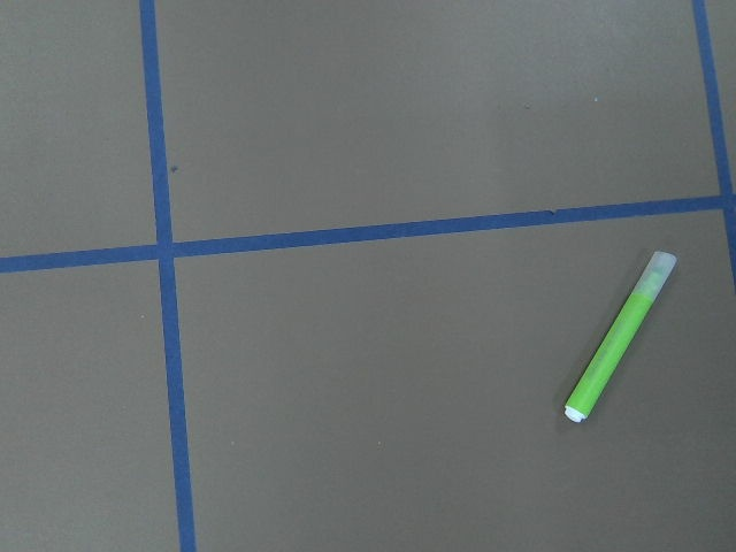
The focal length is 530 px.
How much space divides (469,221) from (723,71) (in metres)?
0.229

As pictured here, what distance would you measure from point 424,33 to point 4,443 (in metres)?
0.398

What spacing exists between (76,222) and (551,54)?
354 millimetres

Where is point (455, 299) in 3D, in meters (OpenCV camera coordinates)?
(0.061, 0.015, 0.372)

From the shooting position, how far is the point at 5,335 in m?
0.348

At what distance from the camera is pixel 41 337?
35.0cm

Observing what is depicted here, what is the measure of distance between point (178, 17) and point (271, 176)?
0.130 m

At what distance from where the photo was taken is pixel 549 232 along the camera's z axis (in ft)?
1.247

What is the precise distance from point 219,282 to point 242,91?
13.4 centimetres

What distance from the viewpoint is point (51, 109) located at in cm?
36.1

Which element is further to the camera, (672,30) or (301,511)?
(672,30)

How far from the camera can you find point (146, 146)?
0.364 metres

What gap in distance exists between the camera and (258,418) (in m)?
0.356

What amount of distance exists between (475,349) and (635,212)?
0.154 m

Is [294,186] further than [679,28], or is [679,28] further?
[679,28]

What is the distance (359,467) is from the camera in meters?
0.359

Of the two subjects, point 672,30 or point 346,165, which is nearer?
point 346,165

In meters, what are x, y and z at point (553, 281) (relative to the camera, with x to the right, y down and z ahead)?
(0.131, 0.002, 0.378)

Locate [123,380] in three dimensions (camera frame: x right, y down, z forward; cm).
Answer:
(-16.1, 6.7, 35.2)

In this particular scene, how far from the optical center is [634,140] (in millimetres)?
390

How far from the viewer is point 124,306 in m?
0.355
